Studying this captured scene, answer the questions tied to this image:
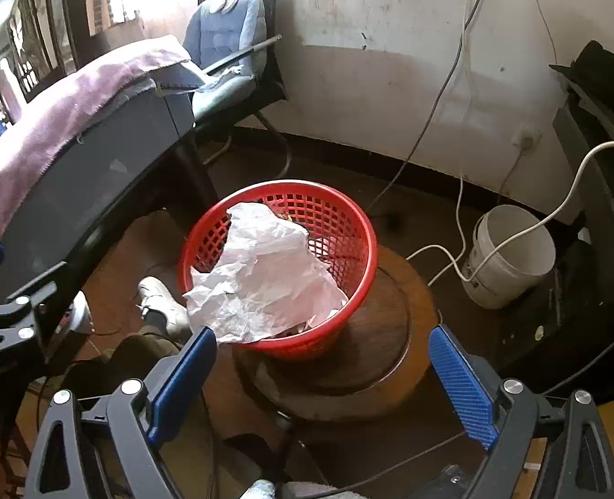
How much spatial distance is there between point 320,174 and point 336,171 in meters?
0.070

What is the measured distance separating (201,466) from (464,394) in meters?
0.277

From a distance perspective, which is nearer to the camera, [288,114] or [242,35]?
[242,35]

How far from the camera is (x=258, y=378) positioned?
0.377m

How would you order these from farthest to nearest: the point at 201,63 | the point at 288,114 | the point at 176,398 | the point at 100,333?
1. the point at 288,114
2. the point at 201,63
3. the point at 100,333
4. the point at 176,398

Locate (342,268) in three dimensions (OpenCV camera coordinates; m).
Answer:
(0.046, 0.025, 0.356)

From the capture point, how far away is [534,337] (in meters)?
0.424

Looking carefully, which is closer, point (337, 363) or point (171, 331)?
point (337, 363)

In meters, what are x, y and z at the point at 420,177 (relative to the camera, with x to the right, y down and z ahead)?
(0.449, -0.289, 1.031)

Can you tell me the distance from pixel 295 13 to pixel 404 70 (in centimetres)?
43.2

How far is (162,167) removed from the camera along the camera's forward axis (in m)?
0.303

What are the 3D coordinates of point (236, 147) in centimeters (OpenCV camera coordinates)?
(-37.0, -53.0, 136.9)

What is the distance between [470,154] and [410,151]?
0.231 metres

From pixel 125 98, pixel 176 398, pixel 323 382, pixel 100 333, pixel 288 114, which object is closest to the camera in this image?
pixel 176 398

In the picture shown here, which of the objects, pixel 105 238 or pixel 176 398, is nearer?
pixel 176 398

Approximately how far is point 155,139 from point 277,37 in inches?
29.12

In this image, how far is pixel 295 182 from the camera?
33.3 centimetres

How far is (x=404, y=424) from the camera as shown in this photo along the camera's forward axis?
0.607m

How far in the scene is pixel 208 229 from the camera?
31.9cm

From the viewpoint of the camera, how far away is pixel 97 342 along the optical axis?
0.793m

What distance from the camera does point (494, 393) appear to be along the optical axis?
6.1 centimetres

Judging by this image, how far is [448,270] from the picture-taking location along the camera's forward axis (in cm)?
85.0

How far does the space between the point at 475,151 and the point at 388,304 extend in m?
0.754
